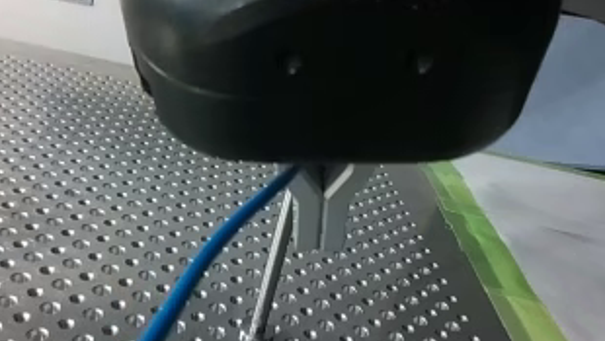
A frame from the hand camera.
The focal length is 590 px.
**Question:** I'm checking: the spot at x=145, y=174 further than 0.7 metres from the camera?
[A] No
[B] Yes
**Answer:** [A] No

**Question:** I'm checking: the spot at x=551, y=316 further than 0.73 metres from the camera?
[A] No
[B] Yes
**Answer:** [A] No

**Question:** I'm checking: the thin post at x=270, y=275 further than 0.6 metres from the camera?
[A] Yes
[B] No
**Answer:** [B] No

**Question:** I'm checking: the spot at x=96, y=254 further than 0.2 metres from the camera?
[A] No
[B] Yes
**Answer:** [B] Yes

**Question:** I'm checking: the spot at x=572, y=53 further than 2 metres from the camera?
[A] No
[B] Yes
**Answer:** [A] No

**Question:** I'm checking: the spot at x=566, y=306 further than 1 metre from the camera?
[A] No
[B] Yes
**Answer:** [A] No

